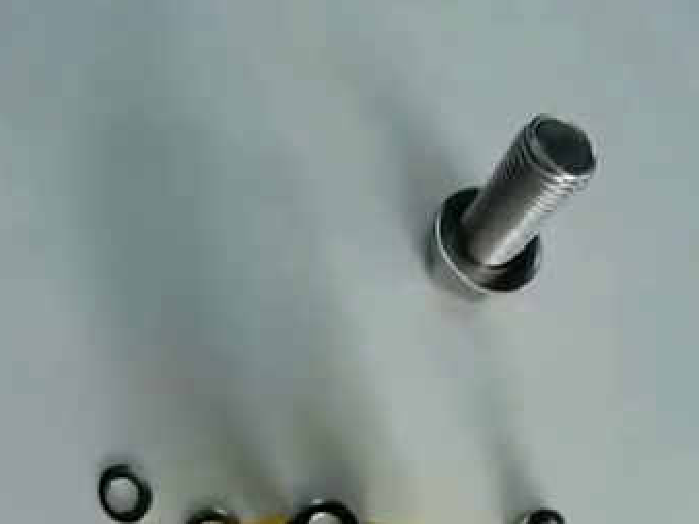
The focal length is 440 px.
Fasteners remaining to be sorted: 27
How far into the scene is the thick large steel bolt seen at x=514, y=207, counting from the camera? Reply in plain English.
Maybe 101 millimetres.

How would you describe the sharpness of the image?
Somewhat soft and blurry

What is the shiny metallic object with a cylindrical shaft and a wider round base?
A bolt

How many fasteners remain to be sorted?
27 fasteners

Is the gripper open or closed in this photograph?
It cannot be determined

